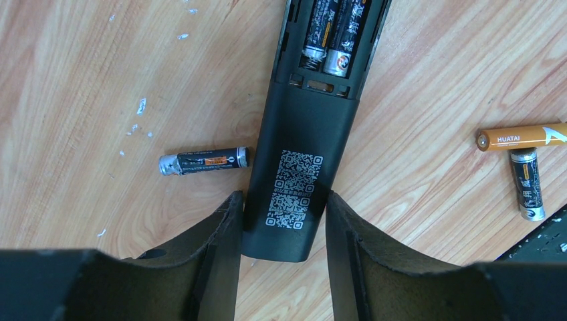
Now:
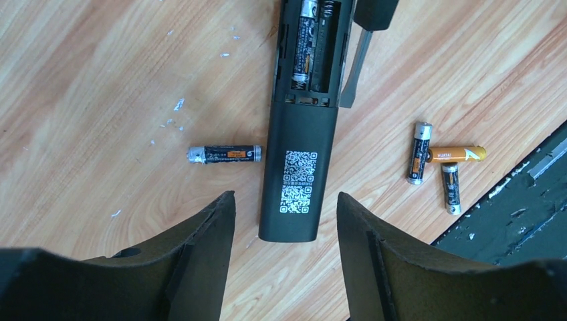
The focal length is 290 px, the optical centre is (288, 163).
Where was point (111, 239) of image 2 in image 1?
hidden
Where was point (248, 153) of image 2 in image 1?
[229, 158]
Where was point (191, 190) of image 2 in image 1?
[176, 205]
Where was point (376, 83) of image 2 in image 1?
[397, 46]
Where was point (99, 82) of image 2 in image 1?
[49, 90]
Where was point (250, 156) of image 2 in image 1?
[233, 162]
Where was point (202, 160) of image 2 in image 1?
[177, 170]
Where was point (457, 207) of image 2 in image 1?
[537, 211]
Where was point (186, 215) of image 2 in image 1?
[176, 231]
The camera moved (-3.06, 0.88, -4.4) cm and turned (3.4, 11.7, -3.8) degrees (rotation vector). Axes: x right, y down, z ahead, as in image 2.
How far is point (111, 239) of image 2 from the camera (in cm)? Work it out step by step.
Same point in image 1: hidden, so can't triangulate
Depth ~ 18.2 cm
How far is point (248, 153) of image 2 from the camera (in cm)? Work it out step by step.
Same point in image 1: (229, 158)
Lens distortion: small
Corrected for the turn = (229, 158) rotated by (-3.4, -11.7, 3.8) degrees = (164, 169)
Shift in x = 164 - 248 = -84 px
Pixels from centre = 164 - 288 = -124 px
Depth = (focal length * move right - pixels from centre * move ahead) / shift = (290 * (-3.06) - (-124) * (-4.4)) / (-84) = (-887.4 - 545.6) / (-84) = -1433 / (-84) = 17.1 cm
